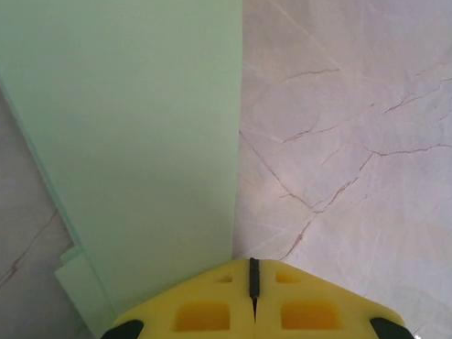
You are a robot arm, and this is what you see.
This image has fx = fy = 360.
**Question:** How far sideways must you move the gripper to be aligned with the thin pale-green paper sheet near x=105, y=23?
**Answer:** 2.8 centimetres to the left or so.

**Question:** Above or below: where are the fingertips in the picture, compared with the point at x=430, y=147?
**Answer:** The fingertips appear below the point at x=430, y=147 in the picture.

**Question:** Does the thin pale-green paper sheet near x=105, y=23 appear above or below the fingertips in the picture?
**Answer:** The thin pale-green paper sheet near x=105, y=23 appears above the fingertips in the picture.

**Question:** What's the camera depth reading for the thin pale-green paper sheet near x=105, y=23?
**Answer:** Roughly 6.5 centimetres.

